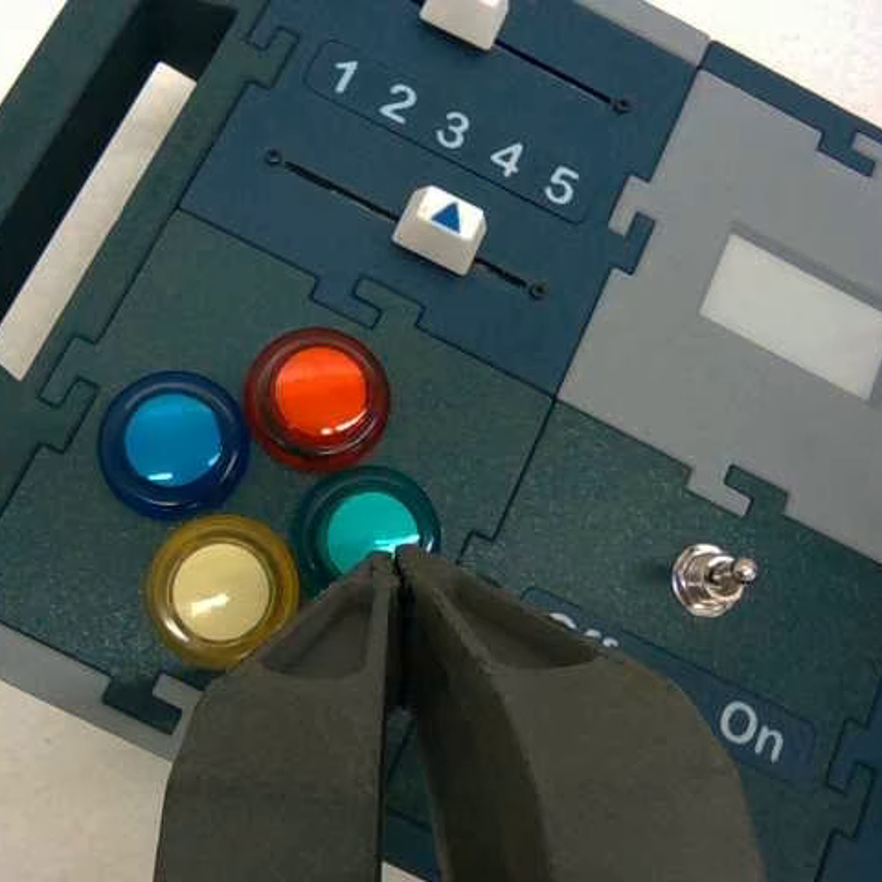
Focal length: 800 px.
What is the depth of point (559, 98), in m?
0.197
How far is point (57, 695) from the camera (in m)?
0.164
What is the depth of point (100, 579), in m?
0.168
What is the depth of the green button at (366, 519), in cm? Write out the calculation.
Physical size ≈ 3.1 cm
Edges: (293, 547), (428, 497)
Apparent size = sqrt((428 - 293)^2 + (547 - 497)^2) = 144 px
Distance from the camera = focal length * physical size / apparent size = 800 * 3.1 / 144 = 17.2 cm
